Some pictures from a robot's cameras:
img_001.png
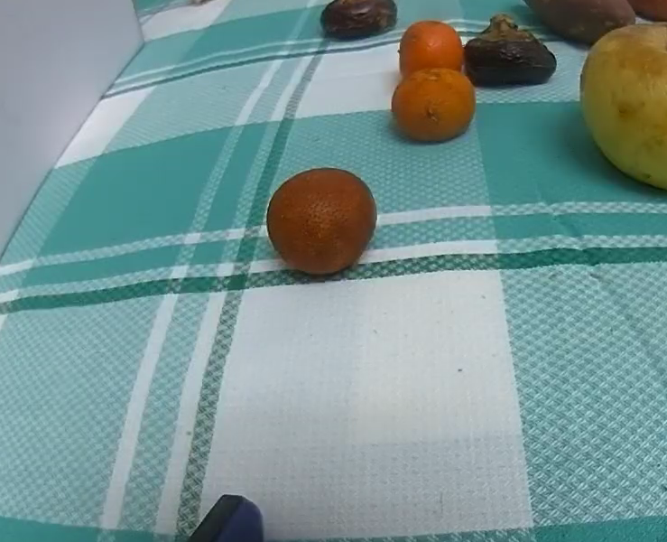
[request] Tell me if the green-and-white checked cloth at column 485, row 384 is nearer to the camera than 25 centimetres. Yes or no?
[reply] Yes
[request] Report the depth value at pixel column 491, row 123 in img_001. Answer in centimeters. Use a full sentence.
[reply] The z-distance from the camera to pixel column 491, row 123 in img_001 is 21.0 centimetres.
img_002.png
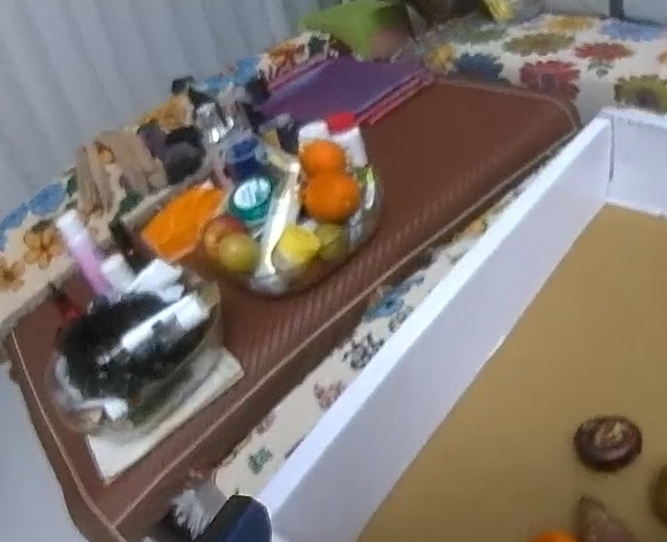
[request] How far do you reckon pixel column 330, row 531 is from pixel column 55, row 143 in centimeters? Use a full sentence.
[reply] A string stretched from pixel column 330, row 531 to pixel column 55, row 143 would measure 264.7 centimetres.
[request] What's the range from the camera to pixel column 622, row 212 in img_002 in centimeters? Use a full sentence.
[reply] The z-distance from the camera to pixel column 622, row 212 in img_002 is 50.0 centimetres.
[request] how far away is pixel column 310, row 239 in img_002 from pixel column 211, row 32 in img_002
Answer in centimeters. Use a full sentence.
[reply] The estimated distance from pixel column 310, row 239 in img_002 to pixel column 211, row 32 in img_002 is 246.9 centimetres.
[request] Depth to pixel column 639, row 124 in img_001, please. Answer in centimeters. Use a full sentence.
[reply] Pixel column 639, row 124 in img_001 is at a depth of 14.7 centimetres.
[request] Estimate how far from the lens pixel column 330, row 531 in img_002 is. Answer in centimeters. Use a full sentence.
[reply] The distance from the camera to pixel column 330, row 531 in img_002 is 30.7 centimetres.
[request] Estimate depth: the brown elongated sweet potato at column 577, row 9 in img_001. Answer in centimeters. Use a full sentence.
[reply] The estimated depth of the brown elongated sweet potato at column 577, row 9 in img_001 from the camera is 24.4 centimetres.
